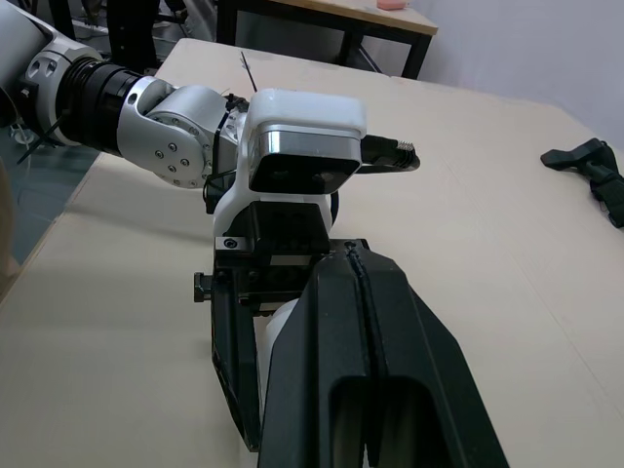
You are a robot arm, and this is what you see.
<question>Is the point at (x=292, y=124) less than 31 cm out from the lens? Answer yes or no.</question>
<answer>Yes</answer>
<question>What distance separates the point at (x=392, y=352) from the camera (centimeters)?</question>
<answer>Close to 6.1 cm.</answer>
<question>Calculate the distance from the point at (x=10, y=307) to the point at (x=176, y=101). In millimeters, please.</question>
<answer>About 167 mm.</answer>
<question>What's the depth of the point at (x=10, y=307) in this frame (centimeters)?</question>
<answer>It's about 23.8 cm away.</answer>
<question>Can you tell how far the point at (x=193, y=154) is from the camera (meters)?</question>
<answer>Looks like 0.246 m.</answer>
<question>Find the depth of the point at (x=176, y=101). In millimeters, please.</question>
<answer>Estimated at 244 mm.</answer>
